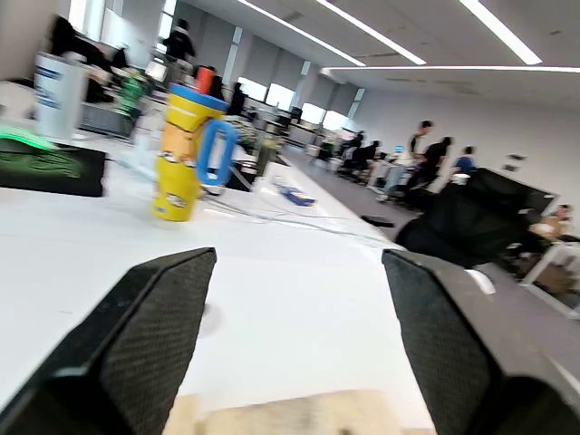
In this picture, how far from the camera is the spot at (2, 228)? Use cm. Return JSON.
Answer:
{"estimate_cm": 31.3}
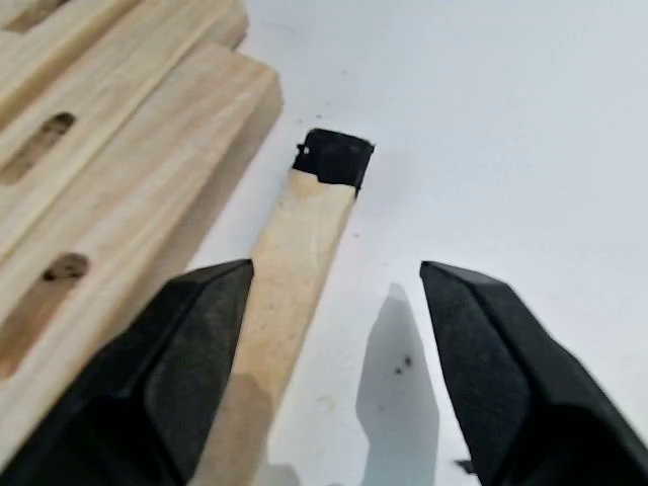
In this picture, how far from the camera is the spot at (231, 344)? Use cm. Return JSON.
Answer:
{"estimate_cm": 8.6}
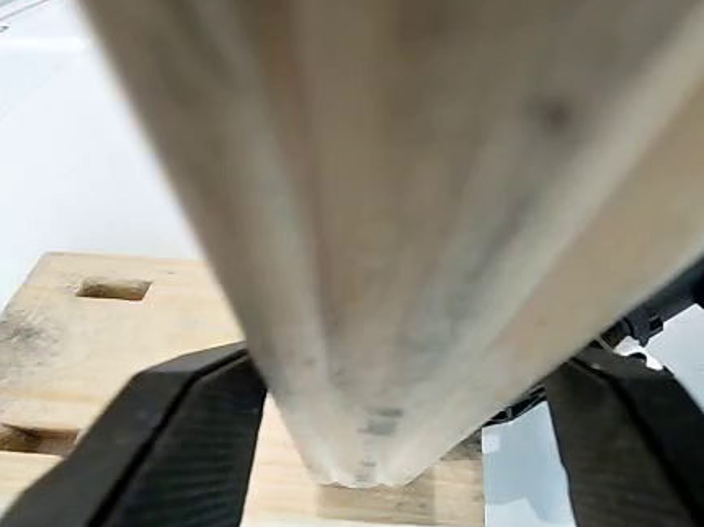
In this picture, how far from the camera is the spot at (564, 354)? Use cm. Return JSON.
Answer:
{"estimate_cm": 7.2}
